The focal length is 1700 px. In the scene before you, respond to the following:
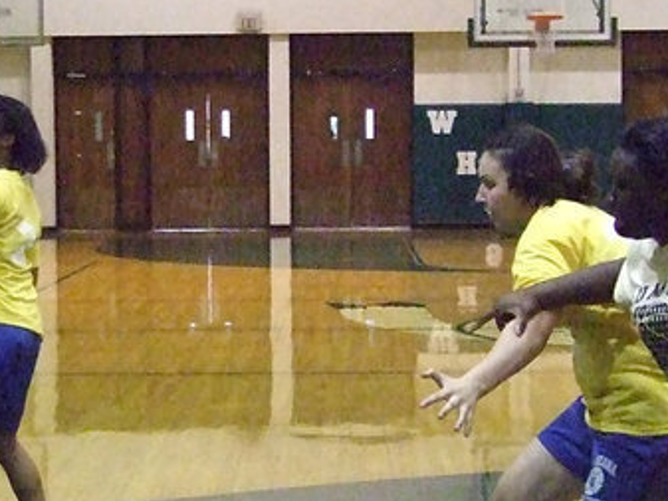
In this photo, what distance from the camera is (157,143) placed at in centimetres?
2593

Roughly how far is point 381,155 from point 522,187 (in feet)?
69.5

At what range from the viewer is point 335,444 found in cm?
870

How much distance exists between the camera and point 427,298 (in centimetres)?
1577

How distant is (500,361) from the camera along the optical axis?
14.1ft

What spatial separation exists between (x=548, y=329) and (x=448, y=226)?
21629mm

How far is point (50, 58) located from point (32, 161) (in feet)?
65.5

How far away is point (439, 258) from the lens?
66.8 ft

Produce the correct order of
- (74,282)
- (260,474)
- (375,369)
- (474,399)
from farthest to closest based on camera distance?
1. (74,282)
2. (375,369)
3. (260,474)
4. (474,399)

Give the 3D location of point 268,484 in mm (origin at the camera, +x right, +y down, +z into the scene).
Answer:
(-299, 1068, 7711)

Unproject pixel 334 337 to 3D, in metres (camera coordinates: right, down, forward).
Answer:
(0.00, 0.67, 12.97)

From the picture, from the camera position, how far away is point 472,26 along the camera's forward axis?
2284 centimetres

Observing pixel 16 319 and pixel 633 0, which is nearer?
pixel 16 319

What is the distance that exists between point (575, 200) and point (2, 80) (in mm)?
21450

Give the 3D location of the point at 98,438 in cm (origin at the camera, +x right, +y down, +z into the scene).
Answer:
(-124, 99, 888)

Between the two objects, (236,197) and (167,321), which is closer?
(167,321)

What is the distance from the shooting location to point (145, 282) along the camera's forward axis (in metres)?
17.9

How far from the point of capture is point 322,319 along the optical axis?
14.1 meters

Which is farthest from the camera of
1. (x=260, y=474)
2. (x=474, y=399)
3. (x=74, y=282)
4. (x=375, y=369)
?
(x=74, y=282)

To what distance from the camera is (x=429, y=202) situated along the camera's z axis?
25787mm

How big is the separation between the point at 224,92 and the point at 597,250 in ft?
70.5

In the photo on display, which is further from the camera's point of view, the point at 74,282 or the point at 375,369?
the point at 74,282

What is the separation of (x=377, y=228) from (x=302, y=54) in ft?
9.45
